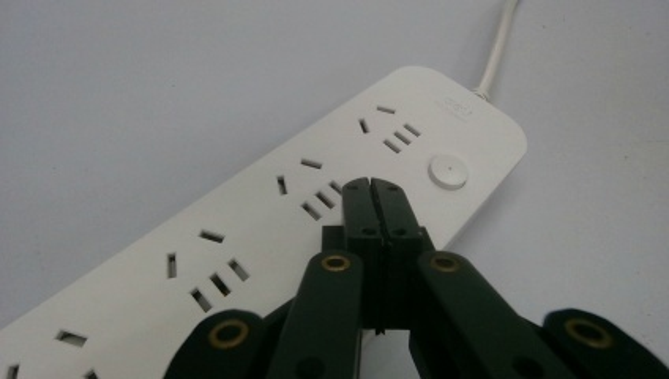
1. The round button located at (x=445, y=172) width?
~1.4 centimetres
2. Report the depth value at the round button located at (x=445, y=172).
~12.5 centimetres
